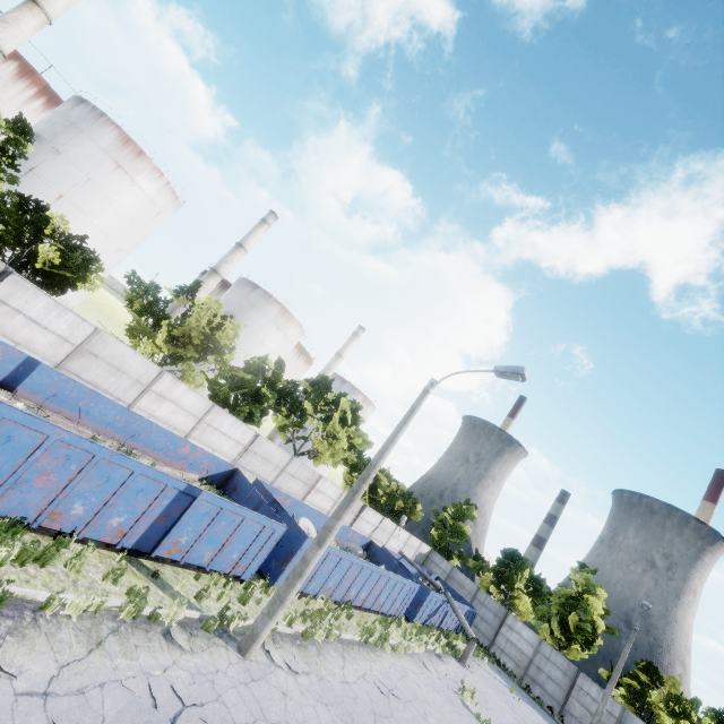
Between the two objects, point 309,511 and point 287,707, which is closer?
point 287,707

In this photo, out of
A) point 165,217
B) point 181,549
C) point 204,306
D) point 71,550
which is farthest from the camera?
point 165,217

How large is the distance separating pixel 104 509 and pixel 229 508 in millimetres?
3299

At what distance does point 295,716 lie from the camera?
28.1ft

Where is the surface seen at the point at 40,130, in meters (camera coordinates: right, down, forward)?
(-29.95, -21.53, 33.69)

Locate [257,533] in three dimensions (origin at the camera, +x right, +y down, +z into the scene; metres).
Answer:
(-3.51, 5.75, 12.14)

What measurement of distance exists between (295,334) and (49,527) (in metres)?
47.5

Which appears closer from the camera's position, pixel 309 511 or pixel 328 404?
pixel 309 511

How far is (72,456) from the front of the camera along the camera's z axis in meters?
8.00

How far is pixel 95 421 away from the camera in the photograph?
1184 centimetres

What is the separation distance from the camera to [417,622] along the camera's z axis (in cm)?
2248

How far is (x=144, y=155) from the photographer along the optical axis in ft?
119

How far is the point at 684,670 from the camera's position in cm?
7575

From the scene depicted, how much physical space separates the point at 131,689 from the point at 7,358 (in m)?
8.99

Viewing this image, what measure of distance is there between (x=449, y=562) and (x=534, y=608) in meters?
8.19

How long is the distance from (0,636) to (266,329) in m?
46.9

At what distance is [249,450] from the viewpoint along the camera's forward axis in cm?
1922

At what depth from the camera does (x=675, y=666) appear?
75.0 m

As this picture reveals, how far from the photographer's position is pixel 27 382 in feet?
34.3

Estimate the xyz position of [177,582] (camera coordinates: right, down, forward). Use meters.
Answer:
(-5.13, 6.10, 10.04)

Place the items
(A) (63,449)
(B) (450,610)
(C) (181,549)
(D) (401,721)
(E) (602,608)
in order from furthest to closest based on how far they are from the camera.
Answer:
(E) (602,608), (B) (450,610), (D) (401,721), (C) (181,549), (A) (63,449)

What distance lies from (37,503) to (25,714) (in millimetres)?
4070

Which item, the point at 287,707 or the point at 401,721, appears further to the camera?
the point at 401,721
